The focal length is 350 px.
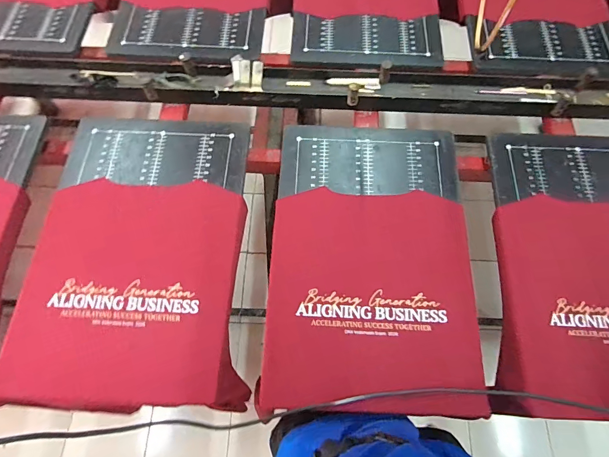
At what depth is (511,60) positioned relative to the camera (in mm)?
907

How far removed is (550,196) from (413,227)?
338mm

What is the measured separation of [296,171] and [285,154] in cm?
5.2

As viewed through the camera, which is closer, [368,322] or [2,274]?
[368,322]

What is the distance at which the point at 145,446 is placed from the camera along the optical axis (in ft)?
4.830

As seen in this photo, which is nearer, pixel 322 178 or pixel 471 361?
pixel 471 361

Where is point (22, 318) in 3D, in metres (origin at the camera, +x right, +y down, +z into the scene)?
(-0.542, 0.173, 0.703)

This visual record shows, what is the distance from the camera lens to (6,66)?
948 mm

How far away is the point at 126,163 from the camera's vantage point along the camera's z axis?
2.715 feet

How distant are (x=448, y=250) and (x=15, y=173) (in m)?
0.977

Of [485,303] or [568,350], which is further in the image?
[485,303]

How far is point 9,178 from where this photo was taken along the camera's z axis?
826 mm

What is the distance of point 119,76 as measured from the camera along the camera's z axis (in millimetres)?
892

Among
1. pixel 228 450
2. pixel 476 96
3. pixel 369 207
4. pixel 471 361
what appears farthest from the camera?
pixel 228 450

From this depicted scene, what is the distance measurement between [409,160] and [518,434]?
1347mm

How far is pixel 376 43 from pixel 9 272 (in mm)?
1041

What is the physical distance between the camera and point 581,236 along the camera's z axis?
745mm

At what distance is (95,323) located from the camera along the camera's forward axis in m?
0.694

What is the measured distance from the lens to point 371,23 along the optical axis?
985 millimetres

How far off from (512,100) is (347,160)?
438 mm

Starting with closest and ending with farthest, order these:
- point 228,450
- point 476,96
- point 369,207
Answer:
1. point 369,207
2. point 476,96
3. point 228,450

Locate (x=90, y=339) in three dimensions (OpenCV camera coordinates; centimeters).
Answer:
(-40.9, 21.2, 69.6)

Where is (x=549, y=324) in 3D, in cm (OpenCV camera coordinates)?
(47.4, 18.6, 66.6)
